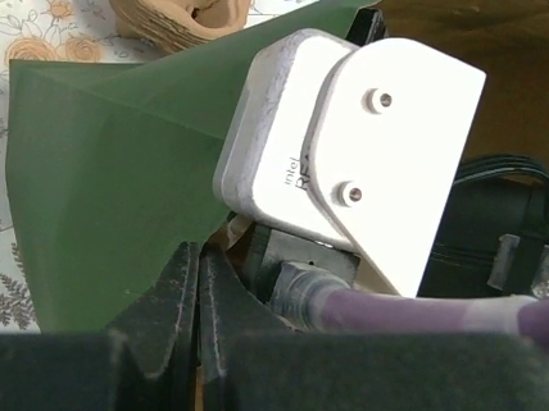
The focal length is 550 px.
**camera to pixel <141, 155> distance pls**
176 millimetres

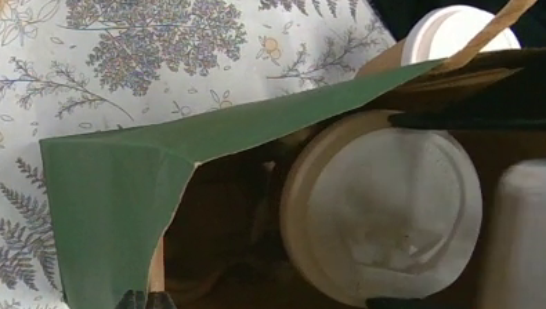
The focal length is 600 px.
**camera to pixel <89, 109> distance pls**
392 millimetres

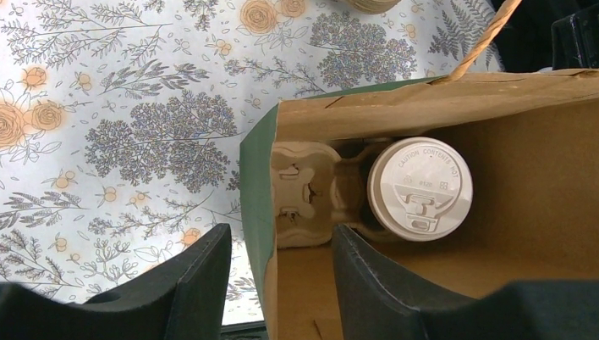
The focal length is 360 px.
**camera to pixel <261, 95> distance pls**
399 millimetres

